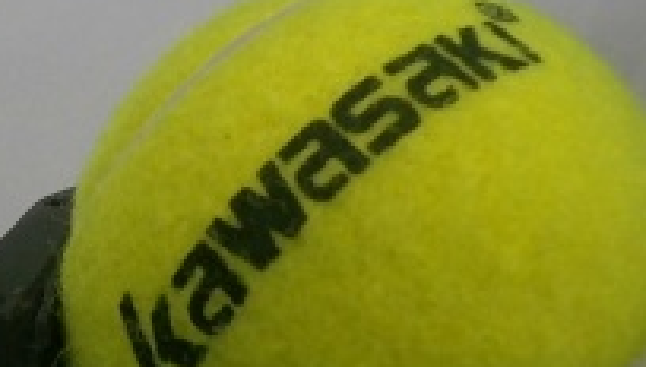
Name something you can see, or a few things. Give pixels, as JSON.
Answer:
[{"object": "ball", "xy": [375, 279]}]

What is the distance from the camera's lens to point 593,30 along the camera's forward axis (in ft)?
1.02

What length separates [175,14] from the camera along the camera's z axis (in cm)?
24.5

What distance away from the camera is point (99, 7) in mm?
235

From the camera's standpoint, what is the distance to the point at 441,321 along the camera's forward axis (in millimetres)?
45
